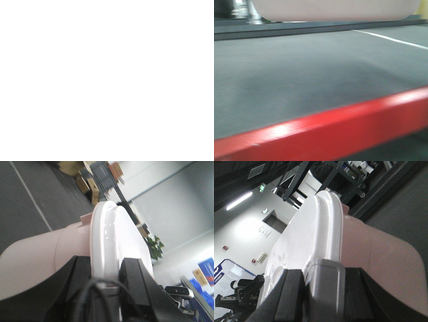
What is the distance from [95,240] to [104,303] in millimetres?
50

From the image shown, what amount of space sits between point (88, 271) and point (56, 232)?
128mm

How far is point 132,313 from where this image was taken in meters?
0.080

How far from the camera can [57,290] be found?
3.03 inches

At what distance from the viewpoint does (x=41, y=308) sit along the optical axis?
6.2 cm

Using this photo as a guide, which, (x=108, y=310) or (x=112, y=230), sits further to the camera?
(x=112, y=230)

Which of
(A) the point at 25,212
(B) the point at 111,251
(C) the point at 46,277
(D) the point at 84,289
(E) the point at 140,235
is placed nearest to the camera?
(D) the point at 84,289

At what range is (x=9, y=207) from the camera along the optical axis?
60.2 centimetres

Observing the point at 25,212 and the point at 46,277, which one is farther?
the point at 25,212

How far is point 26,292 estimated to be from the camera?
75 millimetres

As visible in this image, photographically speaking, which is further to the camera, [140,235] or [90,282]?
[140,235]

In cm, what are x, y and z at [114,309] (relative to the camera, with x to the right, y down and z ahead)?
(0.7, 4.5, 9.8)

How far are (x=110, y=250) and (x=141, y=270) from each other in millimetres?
24

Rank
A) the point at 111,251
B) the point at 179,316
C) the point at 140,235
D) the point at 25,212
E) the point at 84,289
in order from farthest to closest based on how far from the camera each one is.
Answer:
the point at 25,212
the point at 140,235
the point at 111,251
the point at 84,289
the point at 179,316

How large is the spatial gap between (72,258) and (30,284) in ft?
0.343

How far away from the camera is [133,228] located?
0.205 metres

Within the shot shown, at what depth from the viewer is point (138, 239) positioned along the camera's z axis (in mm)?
218

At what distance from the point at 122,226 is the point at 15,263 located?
0.137 meters

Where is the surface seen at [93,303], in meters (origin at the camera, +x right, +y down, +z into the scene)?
(-0.006, 0.042, 0.101)

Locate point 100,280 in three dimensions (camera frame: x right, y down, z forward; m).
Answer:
(-0.002, 0.029, 0.102)

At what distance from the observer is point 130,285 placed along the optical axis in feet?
0.289

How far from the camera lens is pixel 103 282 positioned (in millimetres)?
103
